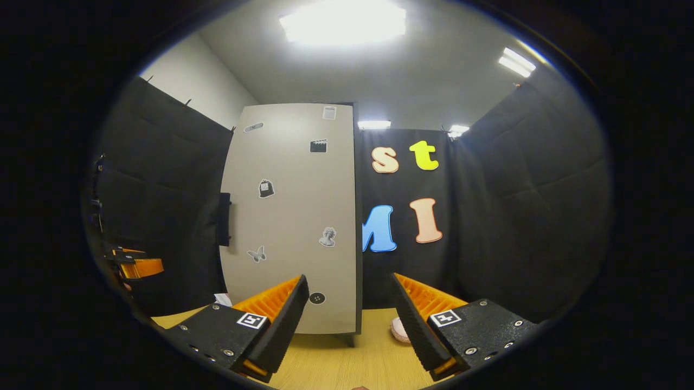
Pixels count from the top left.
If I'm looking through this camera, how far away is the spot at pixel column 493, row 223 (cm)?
It's about 64.3 cm away.
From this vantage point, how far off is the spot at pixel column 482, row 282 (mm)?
596 mm from the camera.
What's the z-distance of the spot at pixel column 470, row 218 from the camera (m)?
The spot at pixel column 470, row 218 sits about 0.801 m away.
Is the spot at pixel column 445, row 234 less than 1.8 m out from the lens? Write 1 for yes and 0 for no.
1
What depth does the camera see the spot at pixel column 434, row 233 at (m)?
Approximately 0.874 m.
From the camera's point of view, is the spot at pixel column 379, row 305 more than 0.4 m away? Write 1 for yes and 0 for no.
1
